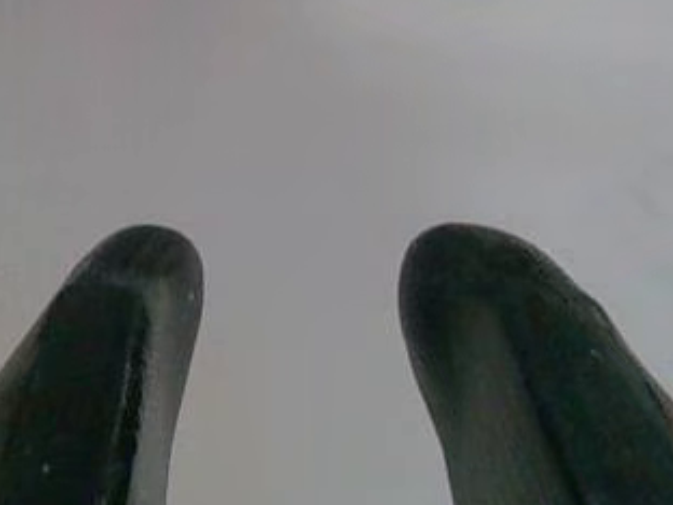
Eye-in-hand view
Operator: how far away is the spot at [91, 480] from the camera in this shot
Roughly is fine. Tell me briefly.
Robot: Close to 6 cm.
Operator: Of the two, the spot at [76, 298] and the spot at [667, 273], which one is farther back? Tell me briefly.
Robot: It's the spot at [667, 273].
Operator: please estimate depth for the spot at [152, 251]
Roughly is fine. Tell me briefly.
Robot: I'd estimate 9 cm.
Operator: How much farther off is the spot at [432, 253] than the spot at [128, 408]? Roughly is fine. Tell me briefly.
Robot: About 3 cm further away.
